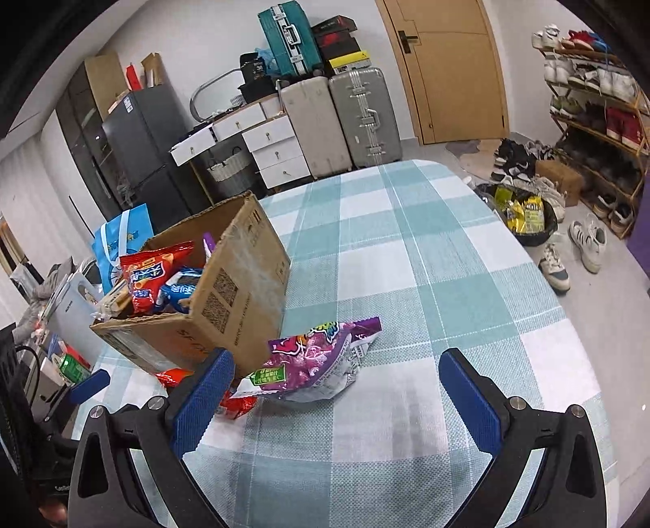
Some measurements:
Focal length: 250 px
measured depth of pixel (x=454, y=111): 62.3in
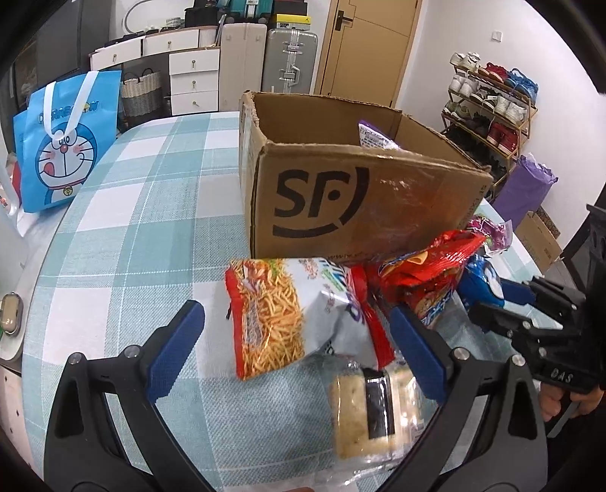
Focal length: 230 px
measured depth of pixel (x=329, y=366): 5.3in
